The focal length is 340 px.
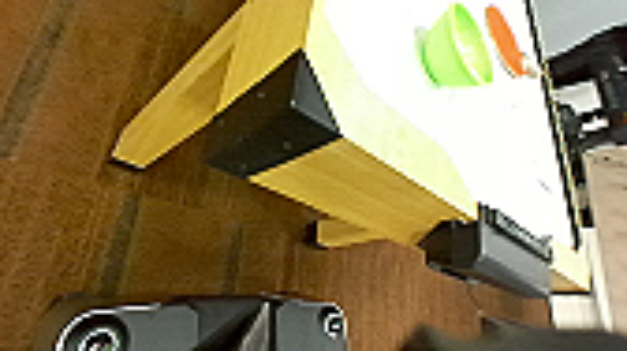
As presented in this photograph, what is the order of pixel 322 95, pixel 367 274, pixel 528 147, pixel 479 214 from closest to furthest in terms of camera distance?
pixel 322 95
pixel 479 214
pixel 528 147
pixel 367 274

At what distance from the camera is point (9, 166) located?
2.487 feet

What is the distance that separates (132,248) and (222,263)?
25.4cm

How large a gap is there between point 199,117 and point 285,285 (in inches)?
28.76

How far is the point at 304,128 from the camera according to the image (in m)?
0.252

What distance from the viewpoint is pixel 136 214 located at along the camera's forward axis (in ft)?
2.944

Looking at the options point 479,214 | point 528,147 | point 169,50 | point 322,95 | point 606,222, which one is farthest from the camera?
point 606,222

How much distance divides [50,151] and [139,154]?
225 mm

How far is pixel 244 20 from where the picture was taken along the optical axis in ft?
1.337

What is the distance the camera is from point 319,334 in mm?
847

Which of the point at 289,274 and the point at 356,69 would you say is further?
the point at 289,274

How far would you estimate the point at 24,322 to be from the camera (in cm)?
71.0

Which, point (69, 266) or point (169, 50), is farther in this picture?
point (169, 50)

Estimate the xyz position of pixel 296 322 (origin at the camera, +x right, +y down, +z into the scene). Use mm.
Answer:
(-40, 356, 818)

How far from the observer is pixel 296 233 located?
1.229 metres

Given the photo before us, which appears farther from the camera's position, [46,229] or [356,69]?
[46,229]

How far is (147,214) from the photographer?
91.5 centimetres

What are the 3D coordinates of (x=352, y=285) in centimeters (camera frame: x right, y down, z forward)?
(15.6, 43.7, 134.6)

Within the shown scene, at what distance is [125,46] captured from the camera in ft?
3.219

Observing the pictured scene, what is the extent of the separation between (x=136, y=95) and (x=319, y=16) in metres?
0.867

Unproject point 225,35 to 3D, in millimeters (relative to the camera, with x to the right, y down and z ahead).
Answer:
(-122, -195, 471)

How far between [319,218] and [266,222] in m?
0.237

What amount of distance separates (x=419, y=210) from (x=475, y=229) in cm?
6.6
